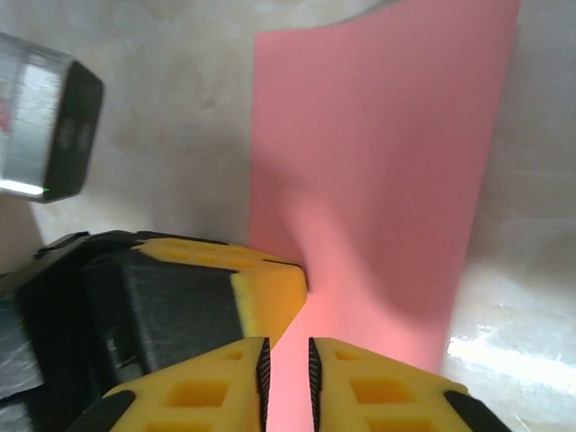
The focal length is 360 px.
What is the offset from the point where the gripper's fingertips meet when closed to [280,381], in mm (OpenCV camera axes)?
(-4, 43, 77)

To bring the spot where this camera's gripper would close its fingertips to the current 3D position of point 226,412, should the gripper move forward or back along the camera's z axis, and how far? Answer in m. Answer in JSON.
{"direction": "back", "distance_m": 0.035}

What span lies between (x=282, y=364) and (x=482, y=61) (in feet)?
0.47

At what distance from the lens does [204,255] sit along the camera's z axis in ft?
0.43

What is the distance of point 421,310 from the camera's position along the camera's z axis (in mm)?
125

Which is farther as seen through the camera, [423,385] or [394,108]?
[394,108]

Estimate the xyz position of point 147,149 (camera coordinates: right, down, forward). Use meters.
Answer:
(-0.075, -0.037, 0.189)

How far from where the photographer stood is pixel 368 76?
0.386 feet

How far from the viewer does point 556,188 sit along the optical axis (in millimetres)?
96

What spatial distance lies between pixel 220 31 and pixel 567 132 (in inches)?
5.05

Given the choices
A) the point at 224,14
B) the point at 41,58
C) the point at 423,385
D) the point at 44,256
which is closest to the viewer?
the point at 423,385

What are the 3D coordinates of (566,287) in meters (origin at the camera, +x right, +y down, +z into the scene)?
(0.080, 0.019, 0.100)

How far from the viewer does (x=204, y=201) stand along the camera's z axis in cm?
17.3

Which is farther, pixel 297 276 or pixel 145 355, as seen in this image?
pixel 297 276

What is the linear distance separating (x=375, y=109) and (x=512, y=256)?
63 millimetres

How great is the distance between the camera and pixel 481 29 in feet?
0.32

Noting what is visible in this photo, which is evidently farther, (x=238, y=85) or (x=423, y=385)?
(x=238, y=85)

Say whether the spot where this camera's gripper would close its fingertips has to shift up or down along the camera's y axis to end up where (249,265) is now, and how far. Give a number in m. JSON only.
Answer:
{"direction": "up", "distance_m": 0.018}

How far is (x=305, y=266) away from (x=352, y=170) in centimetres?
4.5

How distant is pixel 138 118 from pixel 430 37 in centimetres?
14.7

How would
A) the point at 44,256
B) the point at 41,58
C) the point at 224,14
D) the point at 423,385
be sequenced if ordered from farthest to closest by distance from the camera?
the point at 224,14
the point at 44,256
the point at 41,58
the point at 423,385

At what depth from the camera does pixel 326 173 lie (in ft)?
0.44

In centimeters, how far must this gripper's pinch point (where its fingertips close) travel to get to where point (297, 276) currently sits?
5.1

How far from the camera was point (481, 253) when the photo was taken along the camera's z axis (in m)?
0.11

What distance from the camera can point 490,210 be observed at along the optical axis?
10.6 cm

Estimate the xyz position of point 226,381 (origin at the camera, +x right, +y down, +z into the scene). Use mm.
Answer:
(-12, 32, 69)
